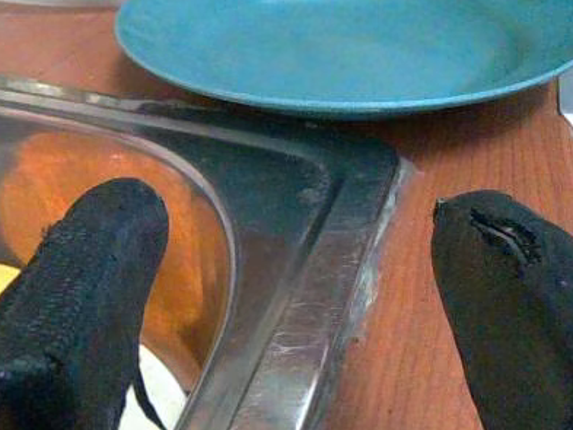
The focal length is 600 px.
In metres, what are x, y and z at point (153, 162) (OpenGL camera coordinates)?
(-0.060, 0.024, -0.262)

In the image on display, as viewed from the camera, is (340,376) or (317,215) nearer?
(340,376)

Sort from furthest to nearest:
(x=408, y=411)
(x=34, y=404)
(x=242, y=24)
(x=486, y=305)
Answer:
(x=242, y=24) > (x=408, y=411) > (x=486, y=305) > (x=34, y=404)

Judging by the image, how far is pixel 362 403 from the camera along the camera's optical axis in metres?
0.164

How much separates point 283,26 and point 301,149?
4.85 inches

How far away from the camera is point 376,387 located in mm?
168

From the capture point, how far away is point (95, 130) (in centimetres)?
27.4

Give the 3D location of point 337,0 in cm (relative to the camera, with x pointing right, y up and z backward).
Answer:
(3.3, 13.7, -37.0)

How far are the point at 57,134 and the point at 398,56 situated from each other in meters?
0.181

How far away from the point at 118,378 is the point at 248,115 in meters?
0.207

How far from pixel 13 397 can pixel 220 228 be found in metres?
0.165

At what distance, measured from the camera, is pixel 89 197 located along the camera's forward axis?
9.1 cm

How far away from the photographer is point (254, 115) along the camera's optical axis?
272mm

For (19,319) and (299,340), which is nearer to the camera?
(19,319)

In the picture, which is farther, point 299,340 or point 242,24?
point 242,24

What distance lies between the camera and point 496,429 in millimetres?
85

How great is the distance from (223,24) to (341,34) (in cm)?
7.0

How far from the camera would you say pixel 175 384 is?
19.5cm

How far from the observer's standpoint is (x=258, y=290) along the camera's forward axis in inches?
7.45

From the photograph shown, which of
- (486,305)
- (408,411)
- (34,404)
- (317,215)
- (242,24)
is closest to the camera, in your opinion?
(34,404)

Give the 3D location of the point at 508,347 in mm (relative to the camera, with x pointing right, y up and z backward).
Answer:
(28, -17, -80)

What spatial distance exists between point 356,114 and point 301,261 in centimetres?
6.3

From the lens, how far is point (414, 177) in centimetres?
24.2
